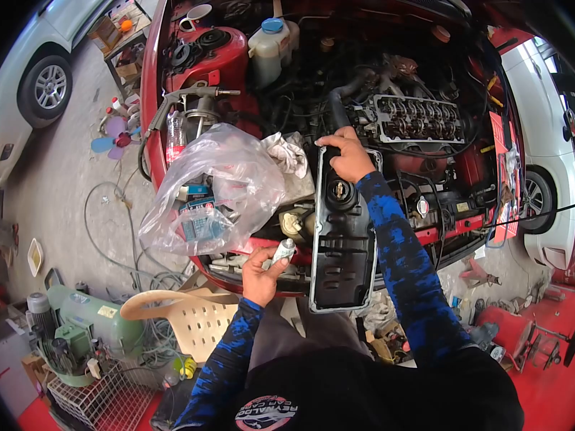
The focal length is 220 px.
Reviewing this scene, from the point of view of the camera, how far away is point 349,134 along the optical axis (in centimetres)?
42.4

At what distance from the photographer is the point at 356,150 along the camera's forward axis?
0.384 metres

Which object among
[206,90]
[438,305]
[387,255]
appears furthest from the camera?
[206,90]

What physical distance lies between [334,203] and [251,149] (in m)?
0.236

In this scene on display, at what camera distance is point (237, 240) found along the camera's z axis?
44.0cm

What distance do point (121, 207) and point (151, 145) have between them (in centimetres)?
106.4

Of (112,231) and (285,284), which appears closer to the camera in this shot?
(285,284)

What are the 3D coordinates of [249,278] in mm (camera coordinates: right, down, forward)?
(-73, 119, 405)

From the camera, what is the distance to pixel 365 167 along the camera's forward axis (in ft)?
1.261

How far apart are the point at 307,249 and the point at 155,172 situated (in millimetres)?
446

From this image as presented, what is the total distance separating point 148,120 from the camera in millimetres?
492

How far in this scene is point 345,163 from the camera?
0.395m

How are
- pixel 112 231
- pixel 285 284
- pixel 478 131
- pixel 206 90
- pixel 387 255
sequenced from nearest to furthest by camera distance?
pixel 387 255 → pixel 206 90 → pixel 285 284 → pixel 478 131 → pixel 112 231

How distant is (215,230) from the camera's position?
0.442 m

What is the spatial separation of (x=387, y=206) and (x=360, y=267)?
0.231 meters

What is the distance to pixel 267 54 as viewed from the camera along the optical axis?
1.691ft

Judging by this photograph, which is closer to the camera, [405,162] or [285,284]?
[285,284]

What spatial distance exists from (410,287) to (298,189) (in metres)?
0.321

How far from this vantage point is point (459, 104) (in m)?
0.590

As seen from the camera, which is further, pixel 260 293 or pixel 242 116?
pixel 242 116

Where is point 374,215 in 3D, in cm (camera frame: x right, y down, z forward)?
(15.9, -0.2, 38.3)

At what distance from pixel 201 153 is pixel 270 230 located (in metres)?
0.350

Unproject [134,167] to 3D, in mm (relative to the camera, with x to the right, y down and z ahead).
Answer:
(-1080, -359, 1264)
